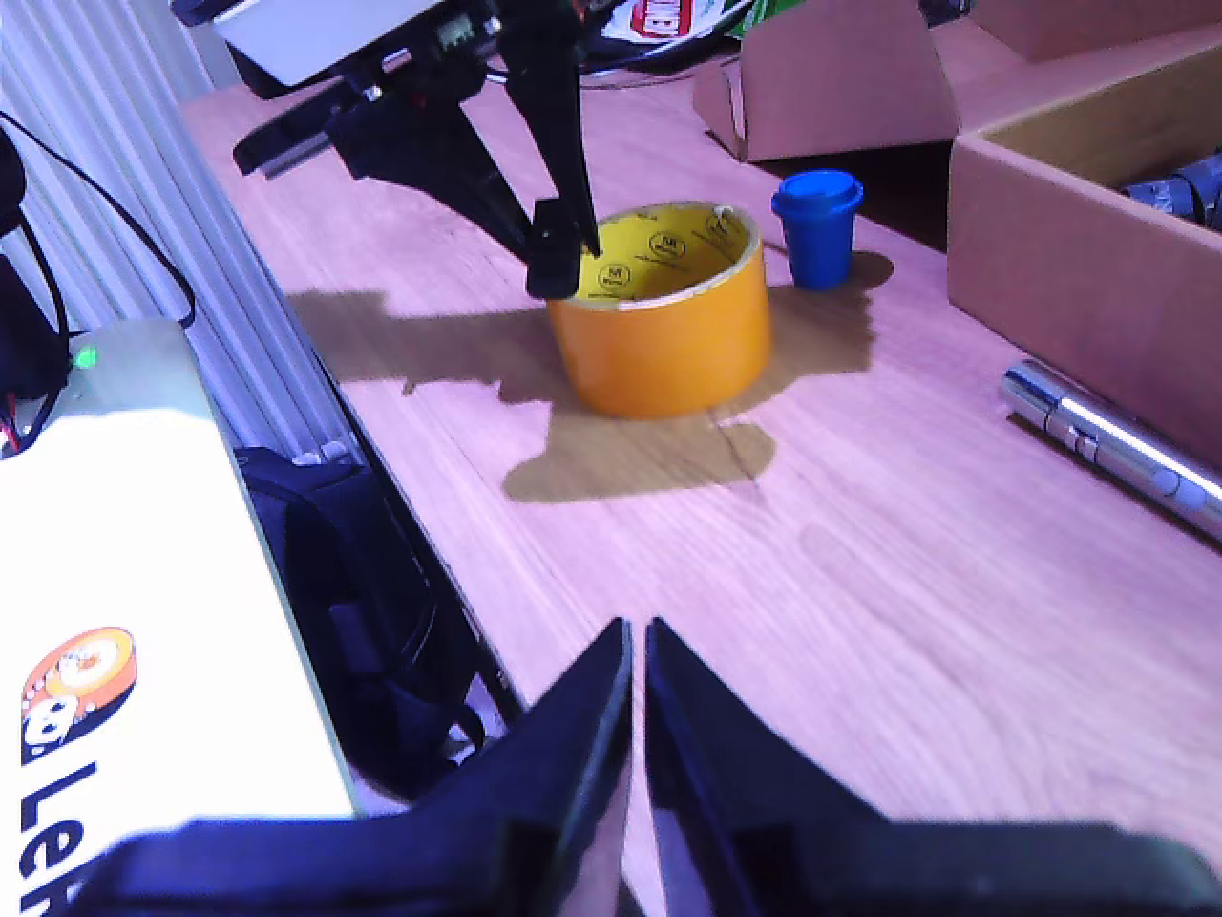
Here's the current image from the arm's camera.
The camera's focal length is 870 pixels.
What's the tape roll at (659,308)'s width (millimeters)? ~80 mm.
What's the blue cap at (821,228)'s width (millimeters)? ~29 mm.
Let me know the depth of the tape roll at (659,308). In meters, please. ~0.298 m.
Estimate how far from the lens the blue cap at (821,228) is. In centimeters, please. ~35.6 cm.
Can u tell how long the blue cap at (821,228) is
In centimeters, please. ~4.9 cm.
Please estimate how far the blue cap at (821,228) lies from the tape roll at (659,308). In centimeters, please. ~9.9 cm.
